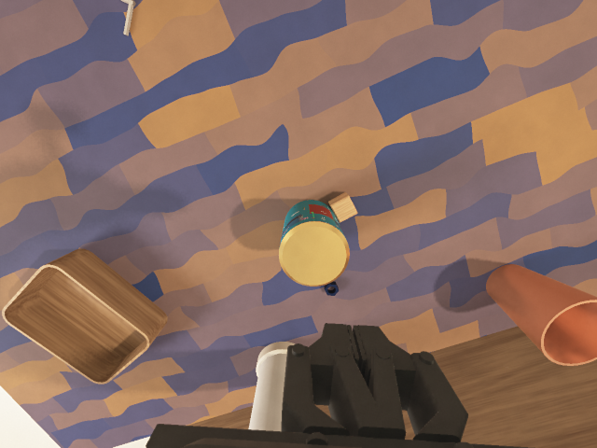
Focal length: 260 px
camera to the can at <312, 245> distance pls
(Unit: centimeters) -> 26 cm.
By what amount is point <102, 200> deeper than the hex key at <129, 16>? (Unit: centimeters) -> 7 cm.
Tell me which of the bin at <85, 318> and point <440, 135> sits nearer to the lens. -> Point <440, 135>.
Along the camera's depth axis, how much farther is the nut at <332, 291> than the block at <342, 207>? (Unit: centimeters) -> 6 cm.
